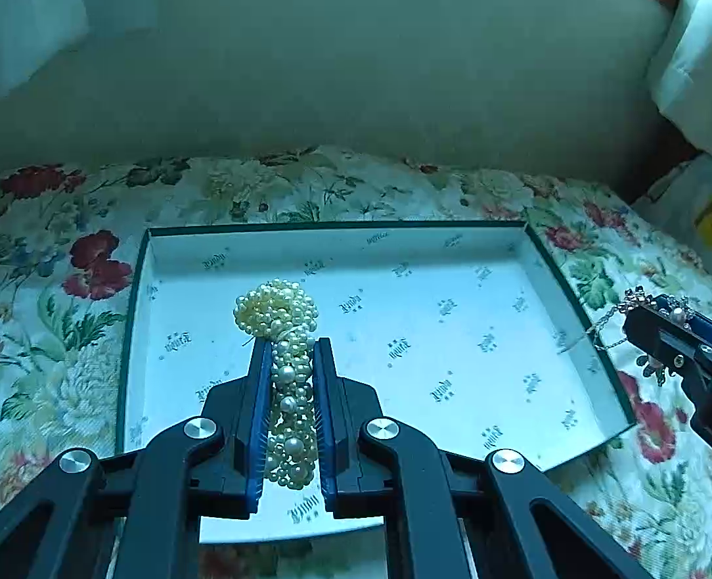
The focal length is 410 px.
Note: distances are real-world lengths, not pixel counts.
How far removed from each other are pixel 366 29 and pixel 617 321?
42.3 cm

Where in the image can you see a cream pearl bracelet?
[284,326]

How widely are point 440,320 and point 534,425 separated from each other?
0.358 feet

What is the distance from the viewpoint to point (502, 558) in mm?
57

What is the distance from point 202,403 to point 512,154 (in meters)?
0.59

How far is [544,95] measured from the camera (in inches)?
20.75

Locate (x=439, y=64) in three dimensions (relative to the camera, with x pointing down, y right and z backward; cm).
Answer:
(-28.5, 11.8, -46.1)

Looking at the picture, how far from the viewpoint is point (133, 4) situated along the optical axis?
0.25m

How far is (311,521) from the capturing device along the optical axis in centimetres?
19.5

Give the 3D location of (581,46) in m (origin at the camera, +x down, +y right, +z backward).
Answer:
(-0.353, 0.366, -0.468)

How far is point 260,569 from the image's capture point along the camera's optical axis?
0.17 metres

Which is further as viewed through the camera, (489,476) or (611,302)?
(611,302)

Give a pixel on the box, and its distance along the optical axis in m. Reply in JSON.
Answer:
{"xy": [424, 255], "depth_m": 0.345}

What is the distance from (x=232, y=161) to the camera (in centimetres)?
41.6

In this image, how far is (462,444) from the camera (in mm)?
243

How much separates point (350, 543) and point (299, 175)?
332 mm

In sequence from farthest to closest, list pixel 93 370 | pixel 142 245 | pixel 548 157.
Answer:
pixel 548 157, pixel 142 245, pixel 93 370

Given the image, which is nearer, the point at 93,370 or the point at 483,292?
the point at 93,370

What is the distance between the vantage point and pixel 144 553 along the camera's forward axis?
0.04m
